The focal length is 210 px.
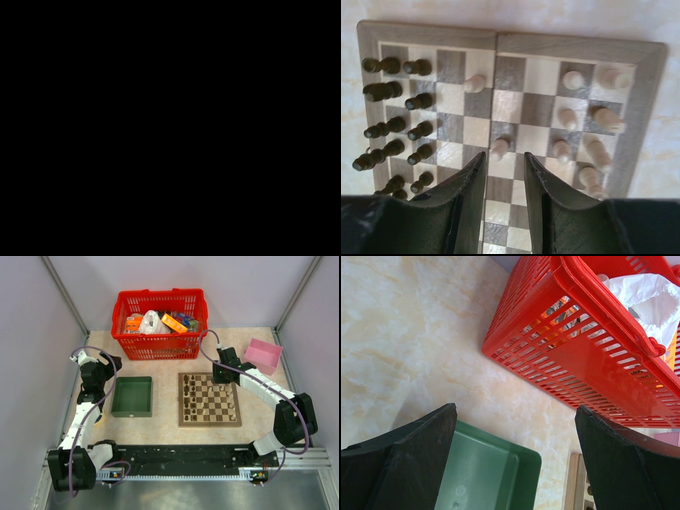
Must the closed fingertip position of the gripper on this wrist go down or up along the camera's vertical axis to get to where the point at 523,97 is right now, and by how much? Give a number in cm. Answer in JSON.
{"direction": "up", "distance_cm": 5.0}

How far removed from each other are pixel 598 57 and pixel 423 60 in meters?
0.16

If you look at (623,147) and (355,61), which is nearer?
(623,147)

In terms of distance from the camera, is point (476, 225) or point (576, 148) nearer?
point (476, 225)

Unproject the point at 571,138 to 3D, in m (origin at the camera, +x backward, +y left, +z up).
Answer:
(-0.199, -0.058, -0.009)

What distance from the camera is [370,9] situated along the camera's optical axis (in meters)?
0.22

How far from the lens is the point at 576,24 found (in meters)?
0.19

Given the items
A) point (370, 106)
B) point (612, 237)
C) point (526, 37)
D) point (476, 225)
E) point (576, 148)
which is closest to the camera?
point (612, 237)

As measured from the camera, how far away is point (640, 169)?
0.729ft

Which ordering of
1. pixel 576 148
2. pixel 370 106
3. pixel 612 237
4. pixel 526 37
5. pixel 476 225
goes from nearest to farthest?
pixel 612 237 → pixel 476 225 → pixel 526 37 → pixel 576 148 → pixel 370 106

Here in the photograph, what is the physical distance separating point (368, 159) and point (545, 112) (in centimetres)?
16.9

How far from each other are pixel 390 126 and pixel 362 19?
12.6 cm

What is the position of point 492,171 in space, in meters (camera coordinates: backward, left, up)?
(-0.222, 0.019, -0.046)

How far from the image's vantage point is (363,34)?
205 millimetres

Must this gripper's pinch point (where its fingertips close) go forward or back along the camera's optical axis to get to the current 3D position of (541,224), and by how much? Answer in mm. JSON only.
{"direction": "back", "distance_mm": 73}

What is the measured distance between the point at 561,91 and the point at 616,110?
0.05 meters

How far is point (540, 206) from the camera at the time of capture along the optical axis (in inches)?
3.03

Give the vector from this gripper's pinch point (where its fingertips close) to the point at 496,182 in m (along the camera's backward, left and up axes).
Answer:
(-0.076, 0.011, -0.039)

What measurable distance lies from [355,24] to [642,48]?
29.2 centimetres

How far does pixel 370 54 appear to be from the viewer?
209mm

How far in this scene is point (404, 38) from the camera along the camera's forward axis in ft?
0.65

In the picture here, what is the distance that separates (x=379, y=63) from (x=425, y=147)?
0.300ft

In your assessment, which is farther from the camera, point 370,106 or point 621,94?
point 370,106

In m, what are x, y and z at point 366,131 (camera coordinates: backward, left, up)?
(-0.185, 0.130, -0.002)

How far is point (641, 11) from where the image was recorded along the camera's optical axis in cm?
18.3

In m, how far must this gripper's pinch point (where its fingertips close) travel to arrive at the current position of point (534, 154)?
0.07

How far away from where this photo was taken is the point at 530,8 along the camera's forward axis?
7.75 inches
